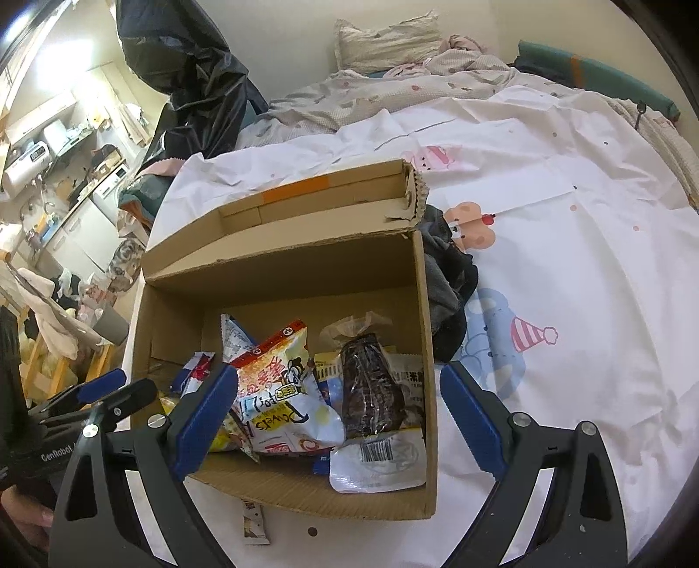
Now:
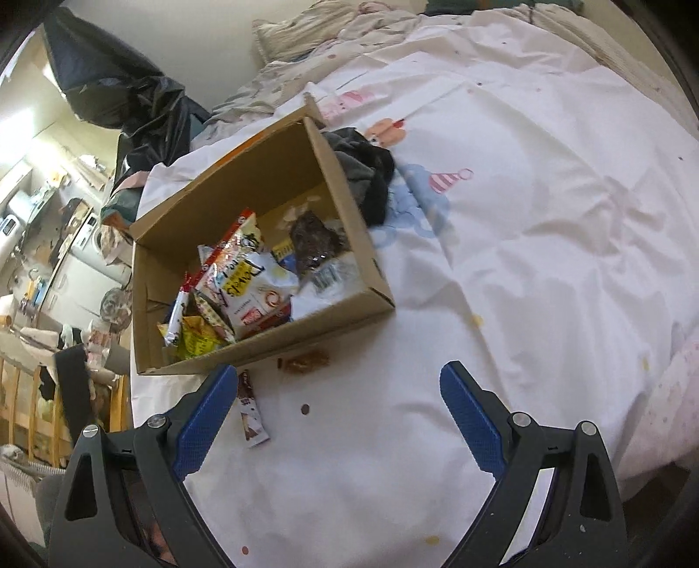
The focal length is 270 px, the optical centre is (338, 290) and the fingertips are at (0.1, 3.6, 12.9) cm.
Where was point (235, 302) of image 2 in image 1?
[263, 434]
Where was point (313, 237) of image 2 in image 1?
[372, 385]
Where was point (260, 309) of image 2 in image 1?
[290, 446]
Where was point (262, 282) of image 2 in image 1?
[302, 431]
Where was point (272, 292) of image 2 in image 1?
[310, 440]
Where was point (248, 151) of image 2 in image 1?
[328, 244]
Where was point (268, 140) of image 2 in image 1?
[359, 239]
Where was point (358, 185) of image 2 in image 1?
[436, 311]
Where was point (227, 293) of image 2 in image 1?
[256, 427]
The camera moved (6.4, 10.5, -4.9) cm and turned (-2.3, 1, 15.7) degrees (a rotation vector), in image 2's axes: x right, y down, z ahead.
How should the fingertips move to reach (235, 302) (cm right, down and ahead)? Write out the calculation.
In image 1: (263, 434)
Lens distortion: too large to triangulate
Estimated depth ≈ 23.5 cm
Right of the camera ≈ -9.5 cm
Down from the camera ≈ 1.1 cm
From the fingertips = (right, down, depth) − fingertips = (-9.5, 1.1, 23.5) − (0.1, 3.6, 12.9) = (-9.6, -2.5, 10.6) cm
Between the fingers? no
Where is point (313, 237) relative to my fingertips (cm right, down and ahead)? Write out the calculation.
In image 1: (372, 385)
Lens distortion: small
Corrected for the turn = (372, 385) rotated by (2.3, -1, -15.7) degrees = (389, 361)
Parallax in y = 361 − 237 = 124 px
Pixels from centre = 361 − 290 = 71 px
Depth = (focal length × move down − pixels from centre × move ahead) / parallax = (270 × 10.5 − 71 × (-4.9)) / 124 = (2835 − (-347.9)) / 124 = 3182.9 / 124 = 25.7 cm
Right of the camera = (x − centre x) × depth / focal length = (313 − 338) × 25.7 / 270 = -2.4 cm
Down from the camera = (y − centre y) × depth / focal length = (237 − 290) × 25.7 / 270 = -5.0 cm
From the fingertips = (right, down, depth) − fingertips = (-2.4, -5.0, 25.7) − (0.1, 3.6, 12.9) = (-2.5, -8.6, 12.8) cm
Between the fingers? no
